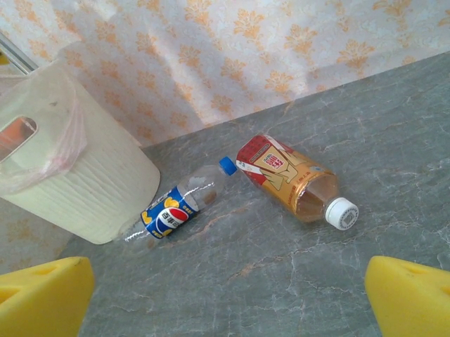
Operator: If the camera's axes are x right, y down, z forward, what are the coordinates of the Pepsi bottle relative to the camera, in cm?
Robot: (-4.6, 3.7, 44.3)
Operator: Please provide the camera-relative position of the orange label as an (x, y, z) triple in cm, using the convention x right, y down, z forward.
Robot: (6.6, 0.6, 32.5)
